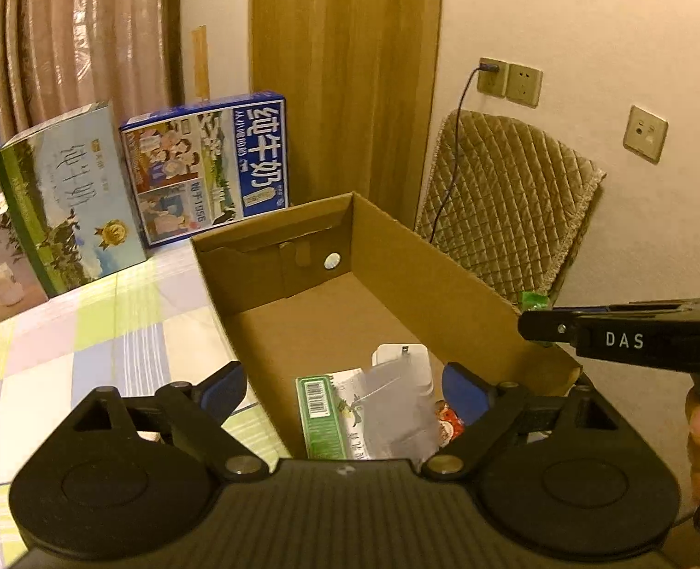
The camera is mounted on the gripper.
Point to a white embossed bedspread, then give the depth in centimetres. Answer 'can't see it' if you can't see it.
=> can't see it
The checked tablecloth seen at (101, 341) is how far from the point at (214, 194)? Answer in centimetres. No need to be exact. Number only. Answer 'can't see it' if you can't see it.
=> 31
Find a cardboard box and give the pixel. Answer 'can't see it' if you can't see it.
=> (271, 249)
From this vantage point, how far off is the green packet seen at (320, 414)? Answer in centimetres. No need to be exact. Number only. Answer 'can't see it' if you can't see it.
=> 27
